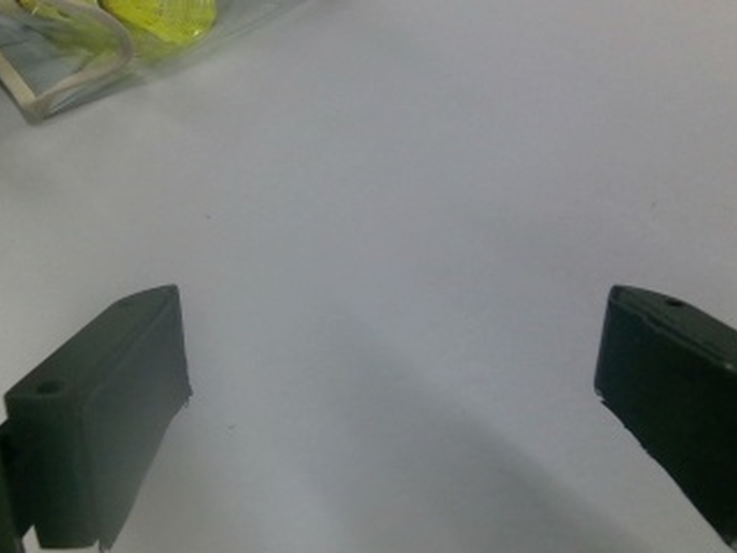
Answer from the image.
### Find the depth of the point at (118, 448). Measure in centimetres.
About 6.8 centimetres

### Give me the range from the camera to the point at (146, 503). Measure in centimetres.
About 13.9 centimetres

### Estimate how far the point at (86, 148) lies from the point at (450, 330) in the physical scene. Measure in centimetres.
About 21.3 centimetres

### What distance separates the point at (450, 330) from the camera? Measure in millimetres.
About 164 millimetres

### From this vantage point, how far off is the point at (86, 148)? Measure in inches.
About 10.0 inches

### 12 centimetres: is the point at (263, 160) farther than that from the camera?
Yes

